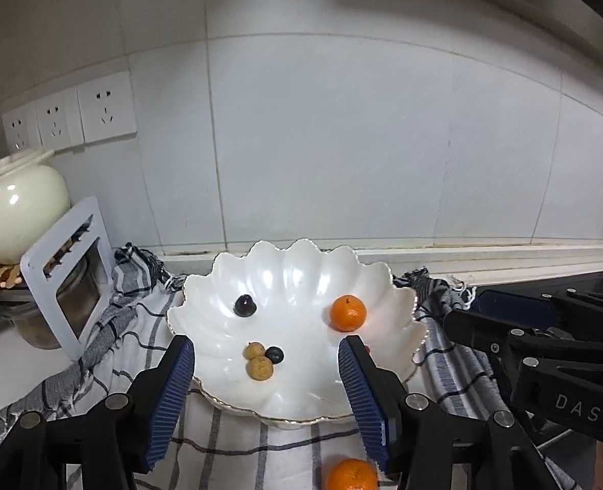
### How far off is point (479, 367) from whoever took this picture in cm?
29.0cm

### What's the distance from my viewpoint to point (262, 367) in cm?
31.1cm

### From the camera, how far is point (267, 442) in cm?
25.7cm

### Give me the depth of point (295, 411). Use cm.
27.9cm

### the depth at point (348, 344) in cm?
11.2cm

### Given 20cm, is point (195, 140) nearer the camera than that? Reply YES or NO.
NO

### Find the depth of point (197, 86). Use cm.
34.8cm

